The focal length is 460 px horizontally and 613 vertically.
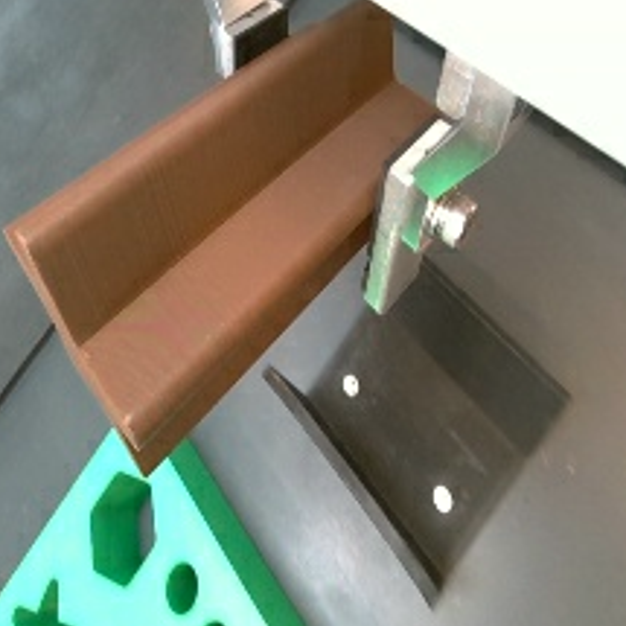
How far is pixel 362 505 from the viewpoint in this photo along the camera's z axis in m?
0.24

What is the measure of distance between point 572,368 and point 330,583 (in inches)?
6.94

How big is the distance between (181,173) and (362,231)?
5.5 centimetres

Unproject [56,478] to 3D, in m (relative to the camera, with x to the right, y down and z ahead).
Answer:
(-0.210, 0.102, 0.363)

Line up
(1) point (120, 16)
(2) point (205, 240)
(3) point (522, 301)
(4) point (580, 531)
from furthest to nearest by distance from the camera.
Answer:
(1) point (120, 16)
(3) point (522, 301)
(4) point (580, 531)
(2) point (205, 240)

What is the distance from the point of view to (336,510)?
296 mm

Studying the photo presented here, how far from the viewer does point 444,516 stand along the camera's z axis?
272 millimetres

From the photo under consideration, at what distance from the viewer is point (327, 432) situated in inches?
10.64

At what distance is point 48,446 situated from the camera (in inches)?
14.66

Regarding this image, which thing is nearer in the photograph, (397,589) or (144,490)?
(397,589)

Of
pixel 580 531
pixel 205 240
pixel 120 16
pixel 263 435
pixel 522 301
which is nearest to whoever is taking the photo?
pixel 205 240

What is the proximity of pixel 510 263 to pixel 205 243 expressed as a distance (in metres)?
0.24

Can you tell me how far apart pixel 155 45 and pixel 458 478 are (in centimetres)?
34.3

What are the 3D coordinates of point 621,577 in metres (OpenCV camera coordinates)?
(0.162, 0.104, 0.248)

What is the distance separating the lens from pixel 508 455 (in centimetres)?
27.0

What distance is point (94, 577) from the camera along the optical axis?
0.911 feet

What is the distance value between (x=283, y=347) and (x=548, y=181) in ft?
0.65

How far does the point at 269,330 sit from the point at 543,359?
0.22 m

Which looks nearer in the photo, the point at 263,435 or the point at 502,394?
the point at 502,394

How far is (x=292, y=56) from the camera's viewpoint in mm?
132

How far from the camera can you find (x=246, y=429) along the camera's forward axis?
1.072 ft

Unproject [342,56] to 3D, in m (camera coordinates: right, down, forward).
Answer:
(0.009, -0.061, 0.144)
